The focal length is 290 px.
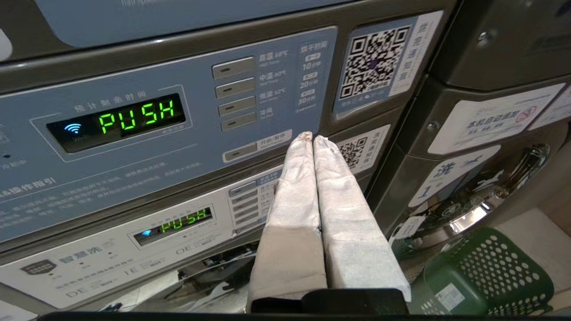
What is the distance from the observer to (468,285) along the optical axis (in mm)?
924

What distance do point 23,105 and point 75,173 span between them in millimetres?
50

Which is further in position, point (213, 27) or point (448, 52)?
point (448, 52)

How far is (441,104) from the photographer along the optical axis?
379mm

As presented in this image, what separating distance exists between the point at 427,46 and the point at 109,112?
0.887ft

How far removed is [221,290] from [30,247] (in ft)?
1.084

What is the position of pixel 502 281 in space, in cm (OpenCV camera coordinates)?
(64.5, 34.6, 84.9)

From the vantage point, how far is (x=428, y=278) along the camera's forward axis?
93.6 cm

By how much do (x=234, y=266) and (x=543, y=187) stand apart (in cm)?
117.8

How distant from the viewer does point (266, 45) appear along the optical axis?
0.175 m

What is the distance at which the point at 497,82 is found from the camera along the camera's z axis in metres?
0.358

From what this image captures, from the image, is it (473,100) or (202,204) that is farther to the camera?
(473,100)

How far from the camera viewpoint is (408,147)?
44.4cm

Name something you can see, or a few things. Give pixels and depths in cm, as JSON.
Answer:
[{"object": "wide bottom button", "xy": [242, 153], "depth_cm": 23.5}, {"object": "green laundry basket", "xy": [484, 276], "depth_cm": 88.7}]

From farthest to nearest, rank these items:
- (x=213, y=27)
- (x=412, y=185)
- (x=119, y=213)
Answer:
1. (x=412, y=185)
2. (x=119, y=213)
3. (x=213, y=27)

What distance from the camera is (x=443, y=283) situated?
0.950 m

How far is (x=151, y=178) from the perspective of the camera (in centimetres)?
20.2

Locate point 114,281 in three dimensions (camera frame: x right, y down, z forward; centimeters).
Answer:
(-15.9, 11.0, 27.3)
